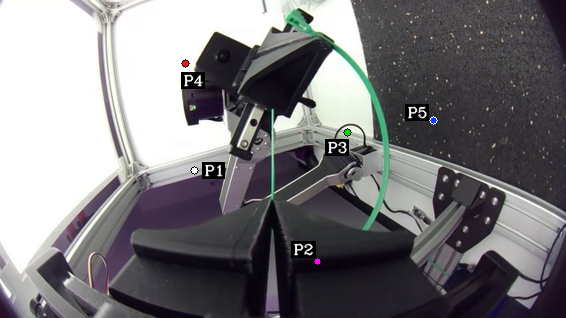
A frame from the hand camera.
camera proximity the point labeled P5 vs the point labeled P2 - The point labeled P2.
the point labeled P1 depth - 28.1 in.
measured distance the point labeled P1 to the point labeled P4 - 16.2 in.
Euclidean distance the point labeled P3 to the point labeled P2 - 24.0 in.
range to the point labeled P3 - 23.7 in.
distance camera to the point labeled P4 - 25.7 in.
